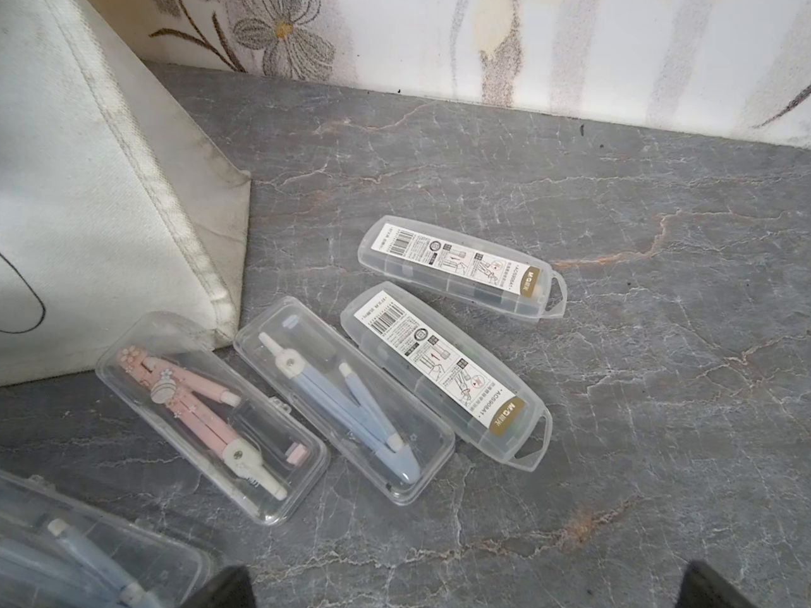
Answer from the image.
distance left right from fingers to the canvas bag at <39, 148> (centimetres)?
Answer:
Left by 18.5 centimetres
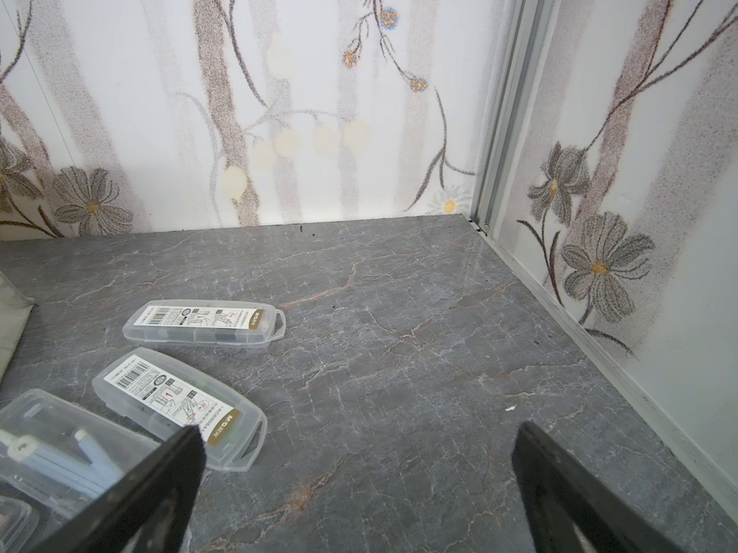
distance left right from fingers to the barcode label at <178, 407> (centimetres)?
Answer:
Left by 12.1 centimetres
